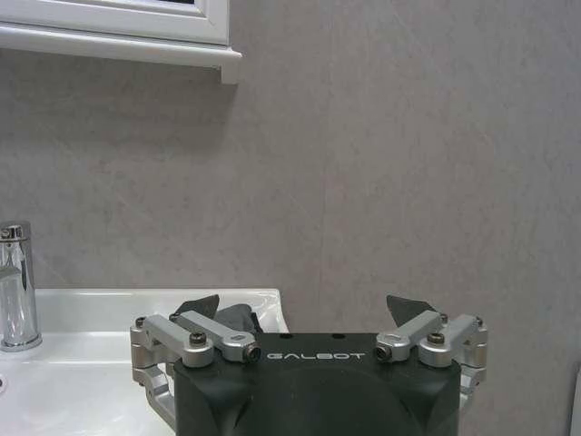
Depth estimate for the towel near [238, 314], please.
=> 56.8 centimeters
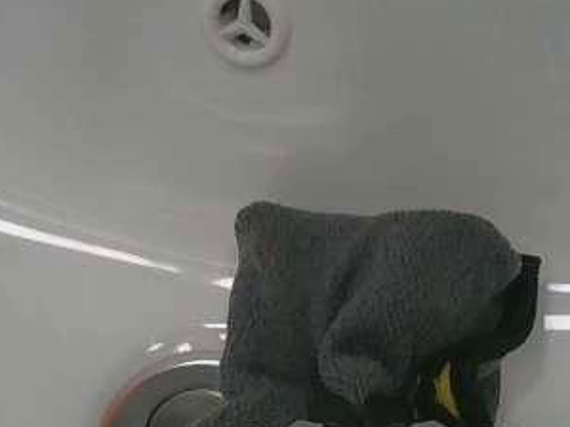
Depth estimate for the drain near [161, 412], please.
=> 25.2 centimeters
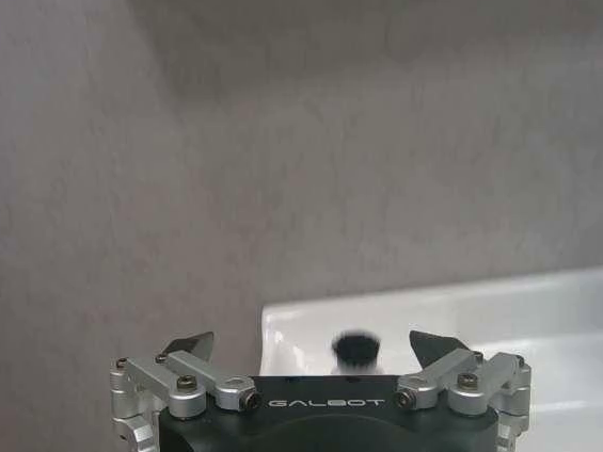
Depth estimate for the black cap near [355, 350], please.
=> 27.2 centimeters
